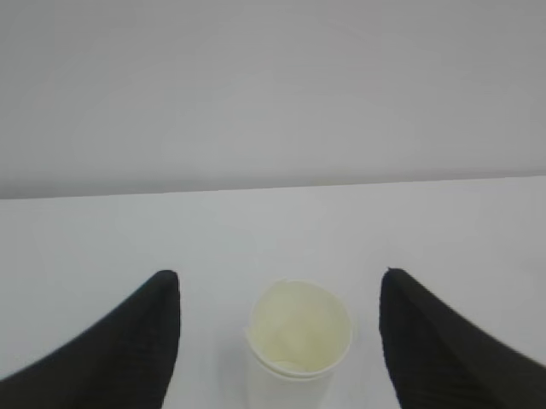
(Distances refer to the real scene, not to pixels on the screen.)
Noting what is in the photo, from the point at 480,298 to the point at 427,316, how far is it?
369mm

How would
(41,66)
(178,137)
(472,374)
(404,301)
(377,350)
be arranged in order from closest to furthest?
(472,374)
(404,301)
(377,350)
(41,66)
(178,137)

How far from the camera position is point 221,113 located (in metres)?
0.49

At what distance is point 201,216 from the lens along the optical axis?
487mm

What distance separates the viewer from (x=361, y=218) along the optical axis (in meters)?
0.51

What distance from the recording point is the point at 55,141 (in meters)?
0.47

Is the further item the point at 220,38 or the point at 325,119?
the point at 325,119

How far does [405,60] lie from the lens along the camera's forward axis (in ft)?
1.61

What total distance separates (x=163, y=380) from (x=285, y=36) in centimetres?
40.4

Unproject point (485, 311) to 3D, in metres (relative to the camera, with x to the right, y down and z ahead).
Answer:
(0.198, 0.113, 0.396)

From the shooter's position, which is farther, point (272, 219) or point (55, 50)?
point (272, 219)

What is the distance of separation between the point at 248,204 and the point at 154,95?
16.7 cm

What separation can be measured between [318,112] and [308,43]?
88 millimetres

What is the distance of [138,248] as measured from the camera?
43.4 cm

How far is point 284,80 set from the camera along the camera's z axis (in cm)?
47.7

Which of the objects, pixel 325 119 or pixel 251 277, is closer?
pixel 251 277

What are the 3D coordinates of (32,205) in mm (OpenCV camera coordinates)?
(-273, 17, 482)

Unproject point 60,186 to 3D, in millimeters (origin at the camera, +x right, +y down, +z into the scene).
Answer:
(-256, -6, 509)

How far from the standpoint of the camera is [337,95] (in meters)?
0.50

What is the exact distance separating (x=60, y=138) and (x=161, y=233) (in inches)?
6.16

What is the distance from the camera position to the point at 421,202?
54.7 cm

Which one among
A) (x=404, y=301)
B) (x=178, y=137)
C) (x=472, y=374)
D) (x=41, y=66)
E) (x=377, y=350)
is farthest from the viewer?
(x=178, y=137)

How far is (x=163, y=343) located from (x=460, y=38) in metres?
0.50
